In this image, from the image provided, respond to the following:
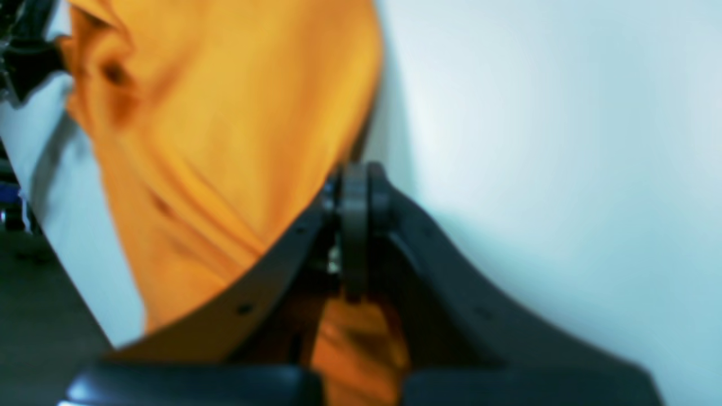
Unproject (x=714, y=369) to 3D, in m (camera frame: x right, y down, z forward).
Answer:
(0.101, 0.048, 0.086)

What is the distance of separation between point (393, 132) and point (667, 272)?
0.107 m

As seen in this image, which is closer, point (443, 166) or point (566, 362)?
point (566, 362)

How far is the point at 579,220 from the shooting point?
10.5 cm

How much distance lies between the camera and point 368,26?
150 millimetres

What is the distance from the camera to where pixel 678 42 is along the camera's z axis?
9.5 centimetres

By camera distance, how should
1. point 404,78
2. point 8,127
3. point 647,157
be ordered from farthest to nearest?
point 8,127 > point 404,78 > point 647,157

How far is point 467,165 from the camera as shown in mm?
125

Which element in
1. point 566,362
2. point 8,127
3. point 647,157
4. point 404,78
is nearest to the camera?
point 566,362

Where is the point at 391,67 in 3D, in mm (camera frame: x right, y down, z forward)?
(14, -64, 147)

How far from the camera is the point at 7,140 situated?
0.477 meters

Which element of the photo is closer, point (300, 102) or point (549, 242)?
point (549, 242)

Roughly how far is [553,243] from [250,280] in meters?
0.100

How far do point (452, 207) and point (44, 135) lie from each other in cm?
52.2

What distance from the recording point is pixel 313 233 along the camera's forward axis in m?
0.083

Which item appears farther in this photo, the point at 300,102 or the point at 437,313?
the point at 300,102

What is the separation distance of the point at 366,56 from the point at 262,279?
12.1 centimetres

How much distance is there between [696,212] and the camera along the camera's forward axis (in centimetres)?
9.1

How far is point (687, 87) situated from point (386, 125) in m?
0.103

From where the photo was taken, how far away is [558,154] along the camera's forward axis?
0.110 m

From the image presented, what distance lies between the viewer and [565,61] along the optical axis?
111 millimetres

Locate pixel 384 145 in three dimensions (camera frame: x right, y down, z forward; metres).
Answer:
(0.010, -0.027, 0.143)

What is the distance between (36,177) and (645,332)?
0.580m
